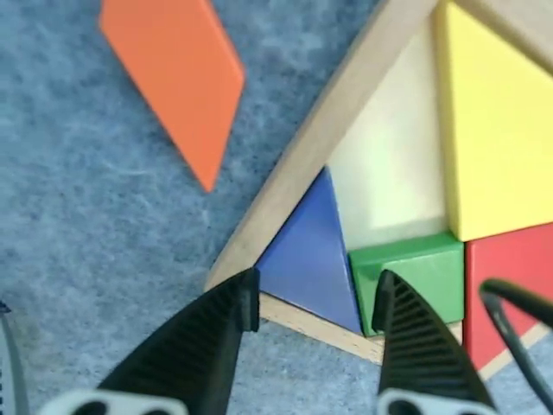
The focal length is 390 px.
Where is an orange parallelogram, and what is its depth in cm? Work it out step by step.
Location: (173, 81)
Edge pixels: (146, 101), (233, 47)
Size in pixels = √((233 − 146)² + (101 − 47)²) = 102 px
Actual size ≈ 2.5 cm
Distance from the camera = focal length × actual size ÷ size in pixels = 390 × 2.5 ÷ 102 = 9.6 cm
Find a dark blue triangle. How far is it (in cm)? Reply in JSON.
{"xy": [311, 250], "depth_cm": 12.0}
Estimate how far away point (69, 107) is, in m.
0.107
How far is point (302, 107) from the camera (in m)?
0.107
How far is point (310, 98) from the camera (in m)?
0.106
